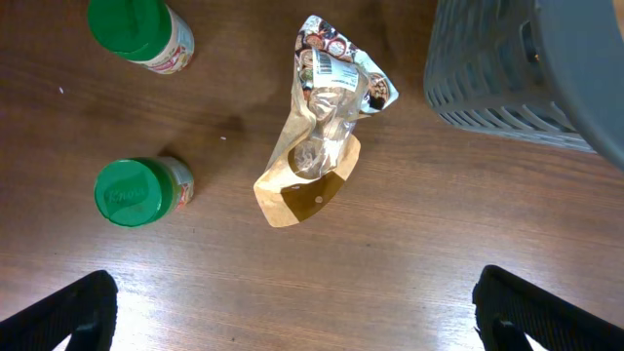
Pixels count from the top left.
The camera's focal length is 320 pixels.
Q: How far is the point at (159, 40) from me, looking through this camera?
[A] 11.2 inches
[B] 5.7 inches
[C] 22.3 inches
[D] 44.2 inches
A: [A]
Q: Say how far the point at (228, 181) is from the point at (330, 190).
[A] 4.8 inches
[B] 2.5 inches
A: [A]
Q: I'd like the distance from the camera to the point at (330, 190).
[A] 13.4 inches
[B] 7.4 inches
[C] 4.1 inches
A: [A]
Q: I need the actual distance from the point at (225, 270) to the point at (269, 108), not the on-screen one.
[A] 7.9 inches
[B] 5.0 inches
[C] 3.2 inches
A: [A]
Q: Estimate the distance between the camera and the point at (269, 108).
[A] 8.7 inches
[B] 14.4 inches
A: [B]
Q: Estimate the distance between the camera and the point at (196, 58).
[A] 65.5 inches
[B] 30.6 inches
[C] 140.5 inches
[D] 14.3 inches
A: [D]
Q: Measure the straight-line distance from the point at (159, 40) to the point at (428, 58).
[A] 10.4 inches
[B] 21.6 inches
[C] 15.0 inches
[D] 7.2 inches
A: [A]
